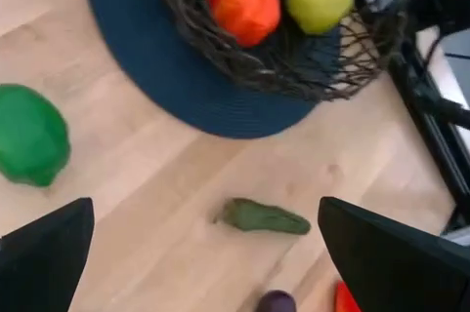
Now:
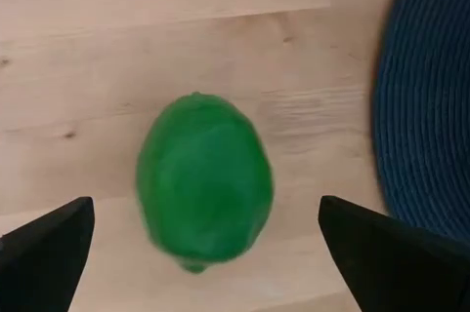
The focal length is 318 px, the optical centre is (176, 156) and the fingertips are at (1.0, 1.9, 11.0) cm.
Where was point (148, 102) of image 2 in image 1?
out of view
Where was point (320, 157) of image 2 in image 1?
[100, 94]
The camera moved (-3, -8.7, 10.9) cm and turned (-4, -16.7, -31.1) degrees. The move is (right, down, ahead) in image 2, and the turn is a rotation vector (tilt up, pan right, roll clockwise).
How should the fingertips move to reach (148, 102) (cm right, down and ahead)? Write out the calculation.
Match in image 1: out of view, so can't triangulate
Depth by eye ≈ 17.6 cm
Right of the camera = (x - centre x) × depth / focal length = (148 - 176) × 17.6 / 318 = -1.5 cm
Down from the camera = (y - centre y) × depth / focal length = (102 - 156) × 17.6 / 318 = -3.0 cm
From the fingertips = (right, down, depth) - fingertips = (-1.5, -3.0, 17.6) - (1.0, 1.9, 11.0) = (-2.5, -4.9, 6.6) cm
Between the fingers? no
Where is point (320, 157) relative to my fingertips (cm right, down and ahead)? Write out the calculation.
Match in image 1: (100, 94)
Lens distortion: small
With the camera's turn undone = (100, 94) rotated by (4, 16.7, 31.1) degrees = (238, 66)
Disparity in y = 66 - 157 = -91 px
Pixels from centre = 66 - 156 = -90 px
Depth = (focal length × move down - pixels from centre × move ahead) / disparity = (318 × (-8.7) - (-90) × 10.9) / (-91) = (-2766.6 - (-981)) / (-91) = -1785.6 / (-91) = 19.6 cm
Right of the camera = (x - centre x) × depth / focal length = (320 - 176) × 19.6 / 318 = 8.9 cm
Down from the camera = (y - centre y) × depth / focal length = (157 - 156) × 19.6 / 318 = 0.1 cm
From the fingertips = (right, down, depth) - fingertips = (8.9, 0.1, 19.6) - (1.0, 1.9, 11.0) = (7.9, -1.8, 8.6) cm
Between the fingers? no
